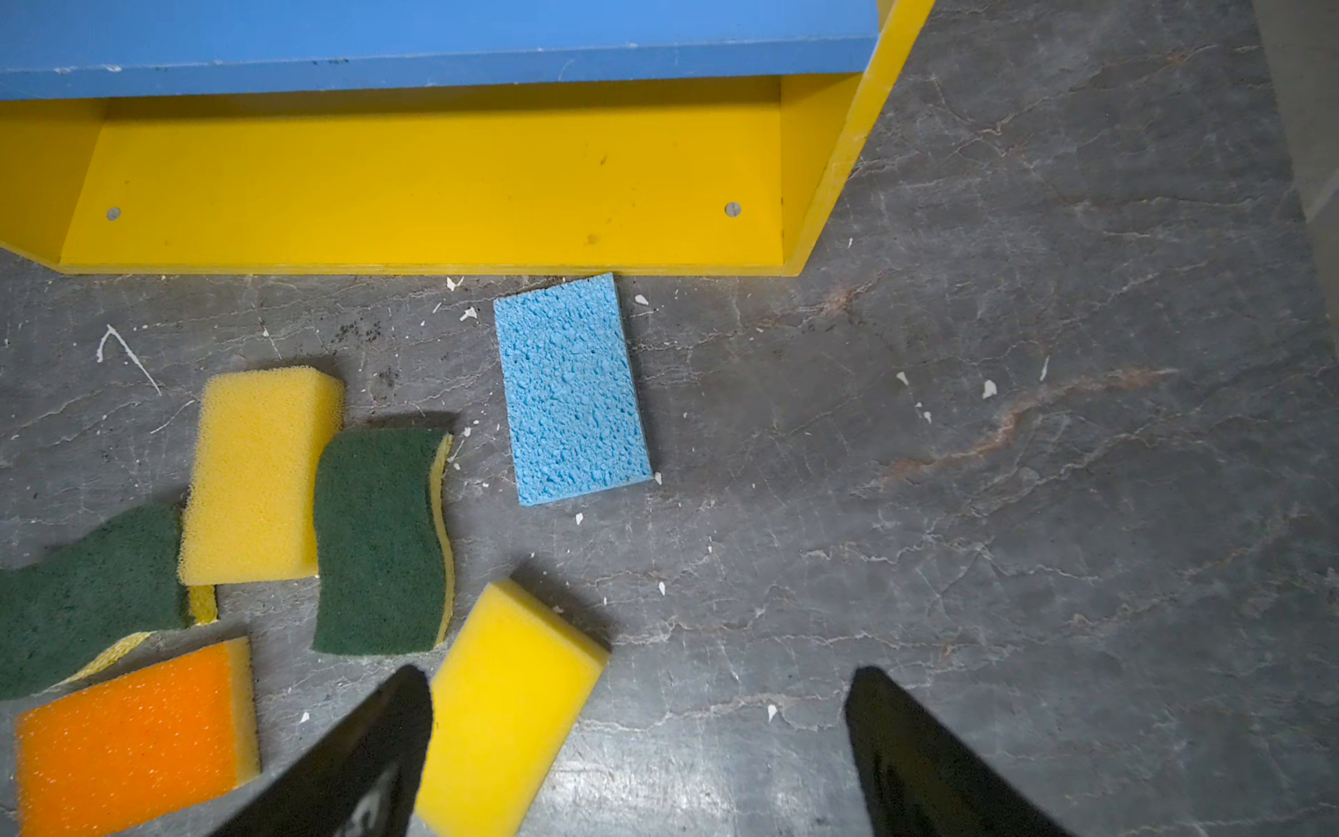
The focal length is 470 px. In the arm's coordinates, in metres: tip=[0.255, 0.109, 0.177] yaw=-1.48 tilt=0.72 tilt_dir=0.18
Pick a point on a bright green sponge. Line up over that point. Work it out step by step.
Bright green sponge: pixel (383, 550)
Going straight down, the gripper lands at: (659, 597)
Offset right in the image ≈ -0.145 m
Offset up in the image ≈ 0.025 m
Image right, in the arm's axes = (cos(yaw), sin(yaw)) = (cos(-1.48), sin(-1.48)) = (0.091, -0.996)
Image up, in the arm's axes = (-sin(yaw), cos(yaw)) = (0.996, 0.091)
Move = offset right * image right + offset up * image up = -0.145 * (0.091, -0.996) + 0.025 * (0.996, 0.091) = (0.012, 0.147) m
Goal = tip + move = (0.255, 0.109) + (0.012, 0.147) = (0.267, 0.256) m
Distance to move = sqrt(0.012^2 + 0.147^2) = 0.147 m
Lined up before moving (within 0.02 m)? 0.147 >= 0.02, so no
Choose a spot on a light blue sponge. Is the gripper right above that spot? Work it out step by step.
Light blue sponge: pixel (579, 440)
Going straight down, the gripper lands at: (659, 597)
Offset right in the image ≈ -0.045 m
Offset up in the image ≈ 0.081 m
Image right, in the arm's axes = (cos(yaw), sin(yaw)) = (cos(-1.48), sin(-1.48)) = (0.091, -0.996)
Image up, in the arm's axes = (-sin(yaw), cos(yaw)) = (0.996, 0.091)
Move = offset right * image right + offset up * image up = -0.045 * (0.091, -0.996) + 0.081 * (0.996, 0.091) = (0.077, 0.052) m
Goal = tip + move = (0.255, 0.109) + (0.077, 0.052) = (0.332, 0.161) m
Distance to move = sqrt(0.077^2 + 0.052^2) = 0.093 m
Lined up (within 0.02 m)? 0.093 >= 0.02, so no
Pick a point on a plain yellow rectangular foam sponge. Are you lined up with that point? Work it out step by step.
Plain yellow rectangular foam sponge: pixel (523, 667)
Going straight down, the gripper lands at: (659, 597)
Offset right in the image ≈ -0.066 m
Offset up in the image ≈ -0.027 m
Image right, in the arm's axes = (cos(yaw), sin(yaw)) = (cos(-1.48), sin(-1.48)) = (0.091, -0.996)
Image up, in the arm's axes = (-sin(yaw), cos(yaw)) = (0.996, 0.091)
Move = offset right * image right + offset up * image up = -0.066 * (0.091, -0.996) + (-0.027) * (0.996, 0.091) = (-0.033, 0.063) m
Goal = tip + move = (0.255, 0.109) + (-0.033, 0.063) = (0.222, 0.172) m
Distance to move = sqrt((-0.033)^2 + 0.063^2) = 0.071 m
Lined up (within 0.02 m)? 0.071 >= 0.02, so no
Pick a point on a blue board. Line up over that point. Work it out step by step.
Blue board: pixel (188, 47)
Going straight down, the gripper lands at: (659, 597)
Offset right in the image ≈ -0.167 m
Offset up in the image ≈ 0.195 m
Image right, in the arm's axes = (cos(yaw), sin(yaw)) = (cos(-1.48), sin(-1.48)) = (0.091, -0.996)
Image up, in the arm's axes = (-sin(yaw), cos(yaw)) = (0.996, 0.091)
Move = offset right * image right + offset up * image up = -0.167 * (0.091, -0.996) + 0.195 * (0.996, 0.091) = (0.179, 0.184) m
Goal = tip + move = (0.255, 0.109) + (0.179, 0.184) = (0.434, 0.293) m
Distance to move = sqrt(0.179^2 + 0.184^2) = 0.257 m
Lined up before moving (within 0.02 m)? 0.257 >= 0.02, so no
